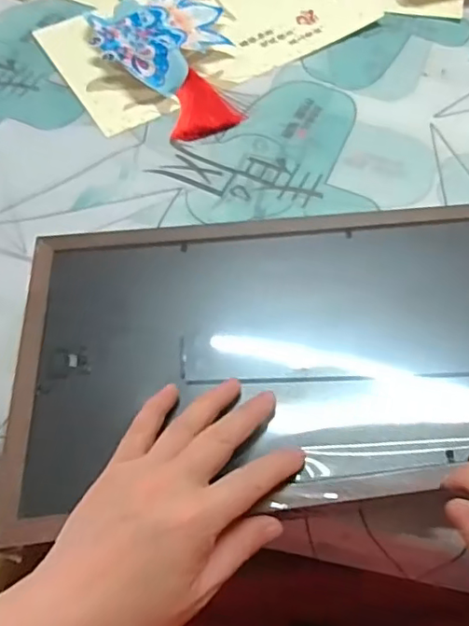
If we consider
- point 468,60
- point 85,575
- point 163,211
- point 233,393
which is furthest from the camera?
point 468,60

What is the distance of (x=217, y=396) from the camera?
1.132 ft

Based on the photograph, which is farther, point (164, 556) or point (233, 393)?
point (233, 393)

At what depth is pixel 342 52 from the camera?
0.569 m

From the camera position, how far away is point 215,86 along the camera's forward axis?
1.787ft

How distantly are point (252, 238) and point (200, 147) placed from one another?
0.144 meters

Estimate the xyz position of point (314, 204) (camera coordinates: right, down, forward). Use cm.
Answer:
(7.0, -9.3, 47.5)

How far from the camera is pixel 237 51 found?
1.862 ft

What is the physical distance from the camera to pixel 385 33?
58.1 centimetres

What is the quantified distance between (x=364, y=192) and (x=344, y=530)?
0.272m

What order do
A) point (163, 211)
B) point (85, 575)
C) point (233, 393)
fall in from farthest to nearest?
point (163, 211)
point (233, 393)
point (85, 575)

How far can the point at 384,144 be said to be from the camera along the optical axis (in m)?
0.504

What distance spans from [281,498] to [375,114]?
1.223ft

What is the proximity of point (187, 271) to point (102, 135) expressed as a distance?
7.77 inches

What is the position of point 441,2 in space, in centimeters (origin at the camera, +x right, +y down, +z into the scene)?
(23.6, -35.5, 59.7)

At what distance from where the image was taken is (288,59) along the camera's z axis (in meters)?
0.566

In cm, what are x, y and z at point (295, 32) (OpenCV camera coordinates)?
(6.5, -30.0, 58.2)

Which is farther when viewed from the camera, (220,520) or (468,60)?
(468,60)

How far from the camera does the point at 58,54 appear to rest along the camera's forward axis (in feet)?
1.903

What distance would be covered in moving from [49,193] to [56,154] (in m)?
0.042

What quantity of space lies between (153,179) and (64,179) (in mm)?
73

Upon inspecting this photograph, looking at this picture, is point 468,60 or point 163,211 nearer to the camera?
point 163,211

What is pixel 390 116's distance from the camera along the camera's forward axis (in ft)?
1.711
